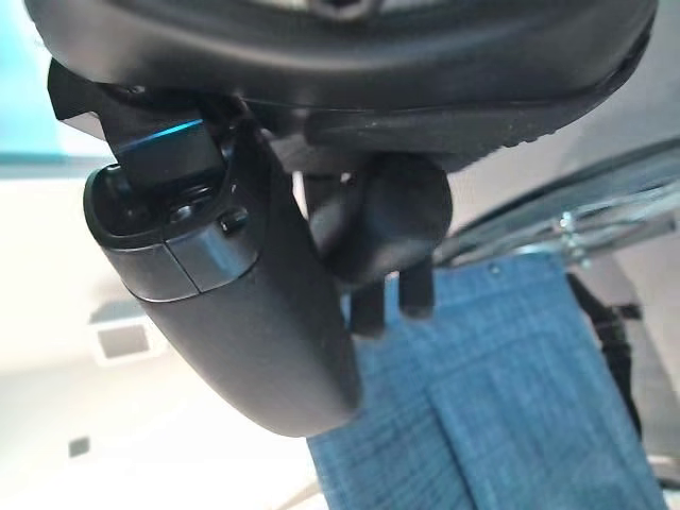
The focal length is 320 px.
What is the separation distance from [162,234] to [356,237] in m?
0.04

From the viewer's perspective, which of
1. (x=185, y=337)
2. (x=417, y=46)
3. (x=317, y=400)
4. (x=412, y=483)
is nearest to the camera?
(x=417, y=46)

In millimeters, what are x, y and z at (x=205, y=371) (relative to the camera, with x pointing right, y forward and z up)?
(-30, 72, -24)

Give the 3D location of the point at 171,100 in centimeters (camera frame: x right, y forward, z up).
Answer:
(-2.5, 4.7, 2.5)

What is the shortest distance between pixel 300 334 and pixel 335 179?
0.263 feet

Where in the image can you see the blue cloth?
[499, 393]

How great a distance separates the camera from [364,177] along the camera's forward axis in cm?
7.8

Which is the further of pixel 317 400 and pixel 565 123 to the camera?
pixel 317 400

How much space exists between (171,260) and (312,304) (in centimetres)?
3.0

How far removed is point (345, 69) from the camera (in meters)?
0.04

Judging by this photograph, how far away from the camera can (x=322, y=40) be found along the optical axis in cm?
3.8

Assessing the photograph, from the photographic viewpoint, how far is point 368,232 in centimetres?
7.7

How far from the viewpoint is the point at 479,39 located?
39 millimetres

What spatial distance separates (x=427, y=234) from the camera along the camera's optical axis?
0.08 meters

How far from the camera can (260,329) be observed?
6.4cm

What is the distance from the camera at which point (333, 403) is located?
9.0cm

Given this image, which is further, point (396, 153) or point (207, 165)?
point (396, 153)

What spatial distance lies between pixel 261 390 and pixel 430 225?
0.186ft
